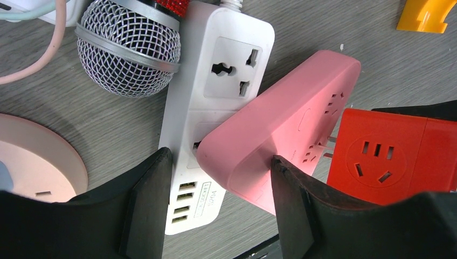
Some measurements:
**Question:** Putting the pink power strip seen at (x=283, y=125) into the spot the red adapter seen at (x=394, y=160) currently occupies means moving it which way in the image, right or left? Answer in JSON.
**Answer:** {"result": "right"}

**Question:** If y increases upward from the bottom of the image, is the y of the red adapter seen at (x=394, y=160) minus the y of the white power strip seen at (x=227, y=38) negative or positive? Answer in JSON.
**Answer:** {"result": "negative"}

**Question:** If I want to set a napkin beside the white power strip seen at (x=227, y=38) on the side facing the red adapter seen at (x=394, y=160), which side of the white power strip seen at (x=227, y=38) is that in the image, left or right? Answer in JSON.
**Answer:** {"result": "right"}

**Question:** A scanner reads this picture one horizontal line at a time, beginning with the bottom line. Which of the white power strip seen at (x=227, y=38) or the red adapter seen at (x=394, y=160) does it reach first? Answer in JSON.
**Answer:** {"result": "the red adapter"}

